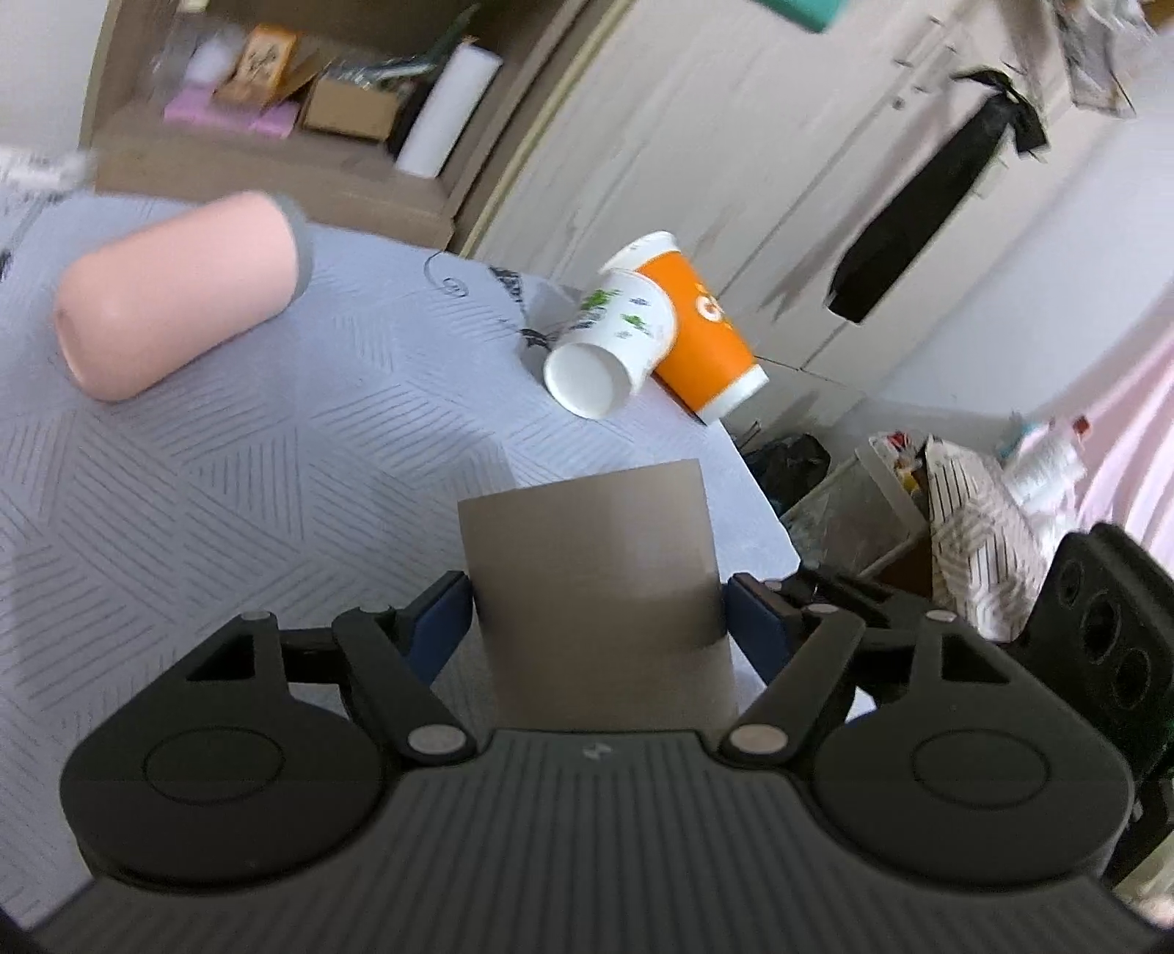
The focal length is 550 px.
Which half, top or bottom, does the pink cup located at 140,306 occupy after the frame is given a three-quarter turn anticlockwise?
top
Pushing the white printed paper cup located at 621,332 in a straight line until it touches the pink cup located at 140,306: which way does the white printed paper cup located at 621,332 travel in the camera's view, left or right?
left
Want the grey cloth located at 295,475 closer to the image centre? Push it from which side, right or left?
left
